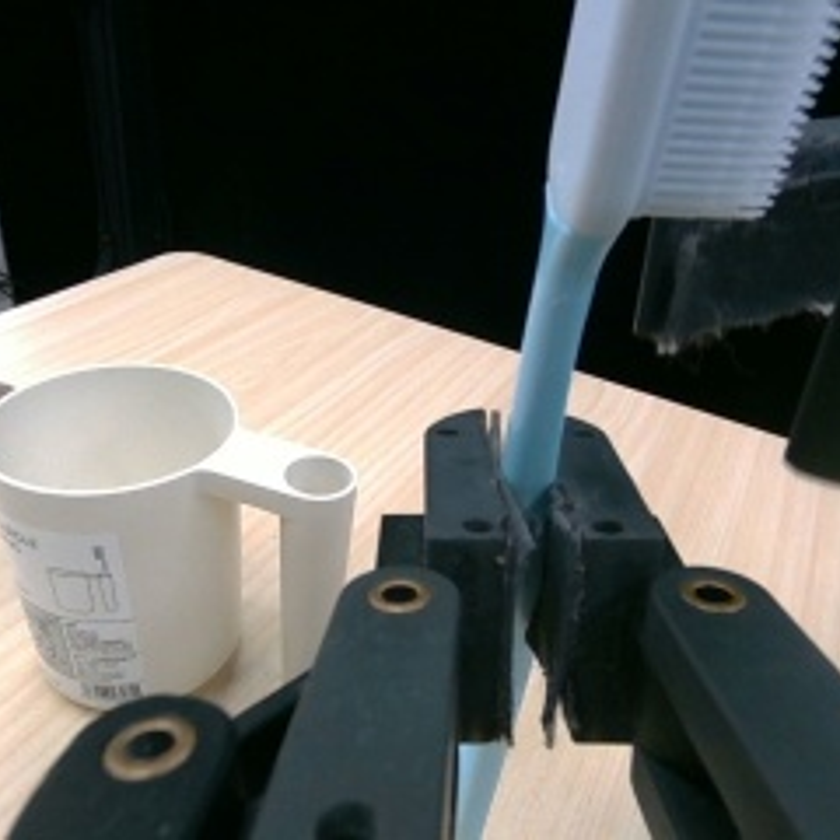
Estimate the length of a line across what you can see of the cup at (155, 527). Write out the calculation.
True span: about 10.2 cm
Edges: (7, 551), (356, 496)
Span in the image = sqrt((356 - 7)^2 + (551 - 496)^2) = 353 px
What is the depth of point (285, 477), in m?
0.216
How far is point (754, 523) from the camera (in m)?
0.386
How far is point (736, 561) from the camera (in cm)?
35.9
